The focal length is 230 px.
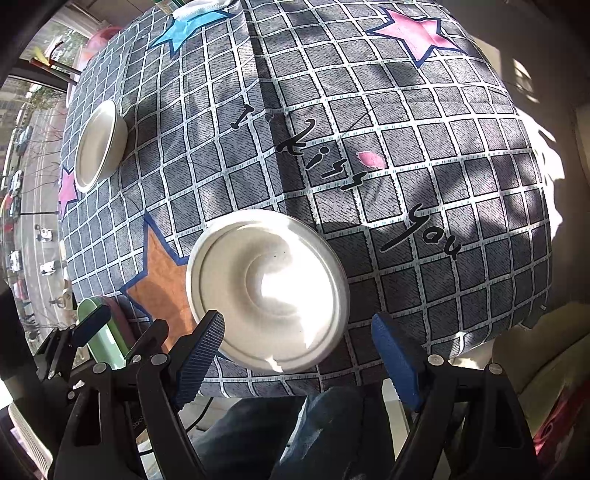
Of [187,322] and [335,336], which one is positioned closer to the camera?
[335,336]

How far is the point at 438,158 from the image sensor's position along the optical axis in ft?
0.58

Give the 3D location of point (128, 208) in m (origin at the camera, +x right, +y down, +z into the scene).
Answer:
(-0.225, -0.059, 0.241)

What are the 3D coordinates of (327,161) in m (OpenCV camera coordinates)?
(0.028, -0.084, 0.197)

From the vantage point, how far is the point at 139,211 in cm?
23.7

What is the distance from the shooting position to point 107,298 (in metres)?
0.25

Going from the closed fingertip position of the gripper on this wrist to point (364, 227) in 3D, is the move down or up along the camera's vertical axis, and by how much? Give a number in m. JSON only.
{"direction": "up", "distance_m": 0.059}

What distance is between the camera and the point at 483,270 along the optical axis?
177 mm

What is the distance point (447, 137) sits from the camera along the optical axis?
0.565 ft

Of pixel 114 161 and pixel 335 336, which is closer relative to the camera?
pixel 335 336

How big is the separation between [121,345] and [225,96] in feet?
1.14

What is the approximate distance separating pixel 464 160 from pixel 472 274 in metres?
0.12

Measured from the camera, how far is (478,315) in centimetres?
18.0

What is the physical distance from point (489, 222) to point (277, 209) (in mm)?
220

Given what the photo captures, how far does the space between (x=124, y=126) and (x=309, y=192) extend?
28.2 cm

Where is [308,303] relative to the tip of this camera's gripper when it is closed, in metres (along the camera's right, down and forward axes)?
(0.010, 0.009, 0.072)

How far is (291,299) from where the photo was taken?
208mm

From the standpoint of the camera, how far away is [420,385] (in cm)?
6.2

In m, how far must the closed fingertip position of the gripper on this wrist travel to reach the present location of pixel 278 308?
0.09

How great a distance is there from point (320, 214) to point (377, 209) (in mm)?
53

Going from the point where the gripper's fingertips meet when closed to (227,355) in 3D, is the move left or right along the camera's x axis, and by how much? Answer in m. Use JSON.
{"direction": "left", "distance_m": 0.062}

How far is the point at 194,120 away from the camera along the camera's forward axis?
0.21 meters

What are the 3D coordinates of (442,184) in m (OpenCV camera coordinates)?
(0.141, -0.065, 0.181)

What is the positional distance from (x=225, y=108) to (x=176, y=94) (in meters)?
0.09
